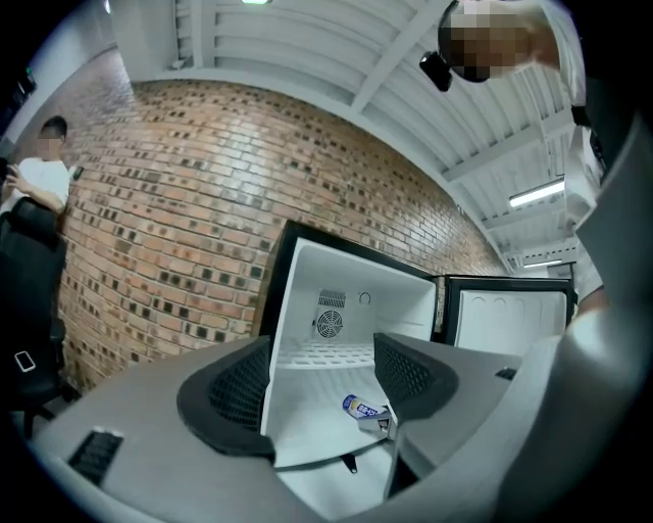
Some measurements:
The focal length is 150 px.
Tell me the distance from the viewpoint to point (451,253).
1.324 m.
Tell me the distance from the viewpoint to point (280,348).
0.291 m.
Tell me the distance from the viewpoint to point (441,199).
1.423 m.
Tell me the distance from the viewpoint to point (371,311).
0.514 m.
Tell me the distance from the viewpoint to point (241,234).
0.638 m.
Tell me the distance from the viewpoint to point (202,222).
0.575 m.
